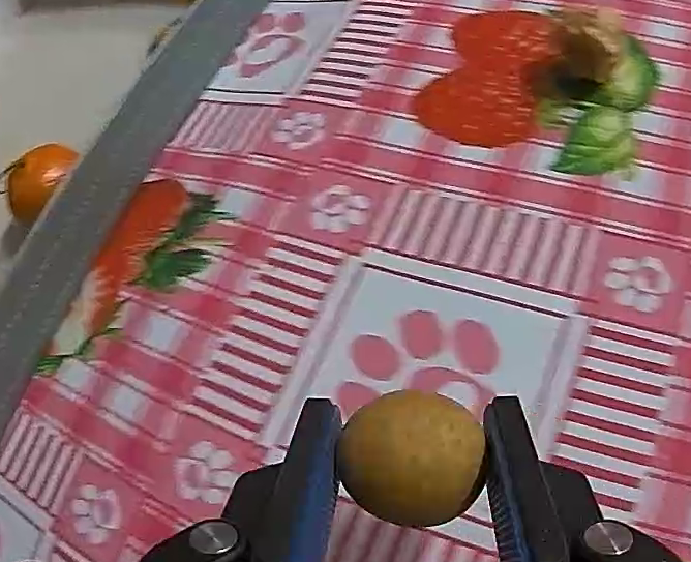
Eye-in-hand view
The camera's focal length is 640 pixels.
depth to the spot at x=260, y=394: 7.2 inches
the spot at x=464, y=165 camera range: 8.0 inches
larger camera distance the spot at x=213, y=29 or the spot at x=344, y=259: the spot at x=213, y=29
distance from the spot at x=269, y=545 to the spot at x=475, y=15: 8.8 inches
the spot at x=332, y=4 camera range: 10.5 inches
